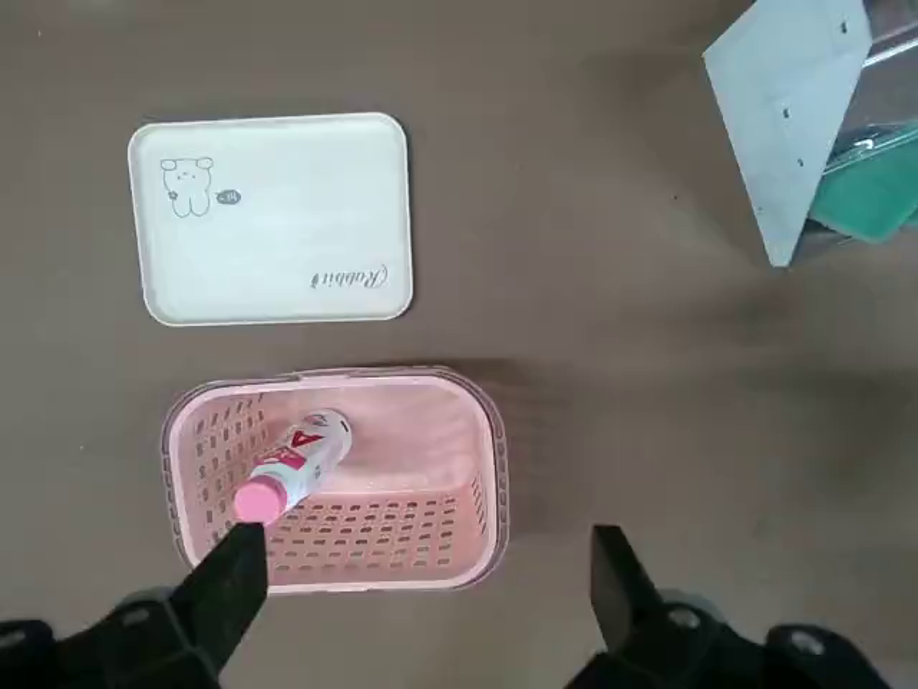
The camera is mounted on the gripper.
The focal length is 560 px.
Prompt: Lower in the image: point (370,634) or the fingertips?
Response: Point (370,634).

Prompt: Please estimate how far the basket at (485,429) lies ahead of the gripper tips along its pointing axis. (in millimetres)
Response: 304 mm.

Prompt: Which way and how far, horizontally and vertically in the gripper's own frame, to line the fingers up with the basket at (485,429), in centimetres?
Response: 2.3 cm to the right; 5.3 cm down.

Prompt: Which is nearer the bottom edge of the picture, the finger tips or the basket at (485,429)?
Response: The finger tips.

